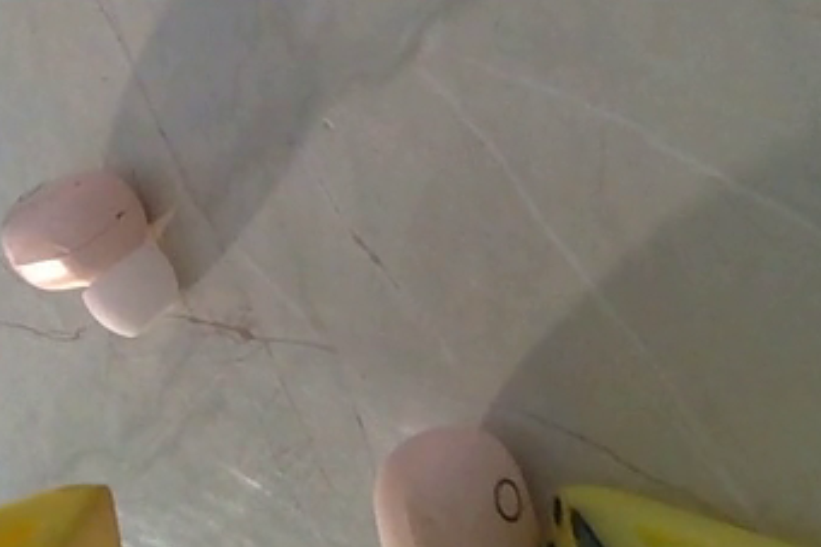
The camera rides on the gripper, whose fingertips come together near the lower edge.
Q1. Distance of the pink earbud from the gripper fingertips?
A1. about 1.2 cm

